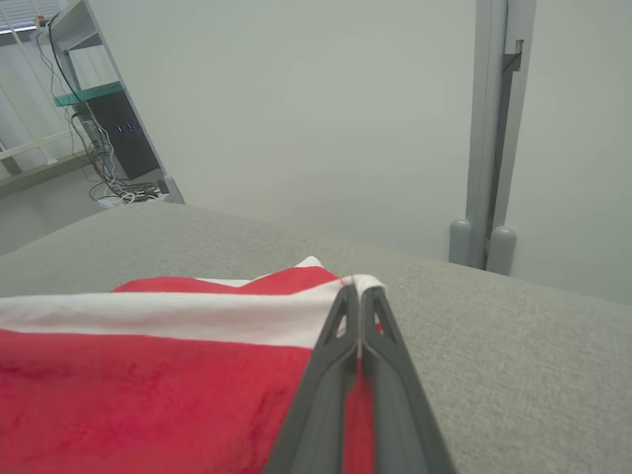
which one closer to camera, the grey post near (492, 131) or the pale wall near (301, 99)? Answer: the grey post
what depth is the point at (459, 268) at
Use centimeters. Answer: 26.8 cm
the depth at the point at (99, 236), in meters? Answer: 0.454 m
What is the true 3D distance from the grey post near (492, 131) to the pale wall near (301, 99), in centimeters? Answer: 36.3 cm
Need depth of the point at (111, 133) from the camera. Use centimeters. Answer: 195.9 cm
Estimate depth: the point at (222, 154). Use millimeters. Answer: 912 mm
